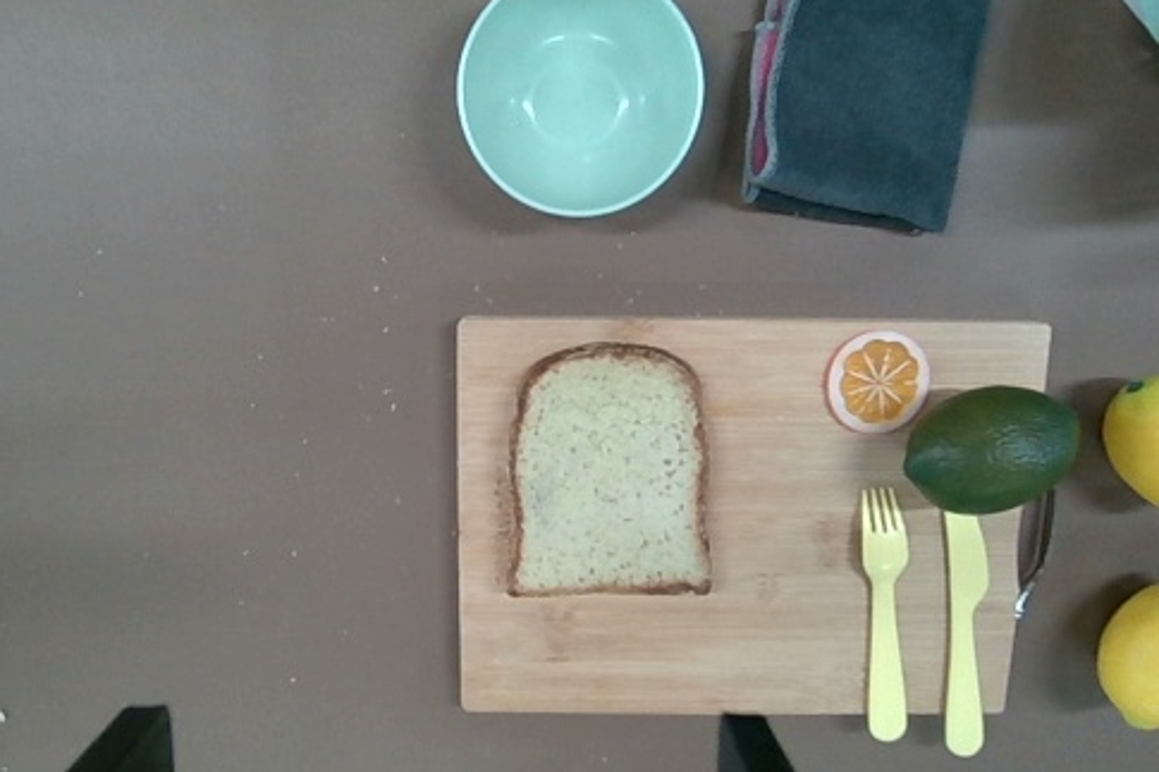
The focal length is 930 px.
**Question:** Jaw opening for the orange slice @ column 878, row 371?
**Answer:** 5.7 cm

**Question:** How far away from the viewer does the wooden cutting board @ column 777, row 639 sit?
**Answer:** 54.8 cm

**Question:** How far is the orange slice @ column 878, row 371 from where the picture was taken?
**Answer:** 51.1 cm

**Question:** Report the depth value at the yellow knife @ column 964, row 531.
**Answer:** 53.0 cm

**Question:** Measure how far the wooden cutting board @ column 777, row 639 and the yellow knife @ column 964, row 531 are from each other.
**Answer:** 12.3 cm

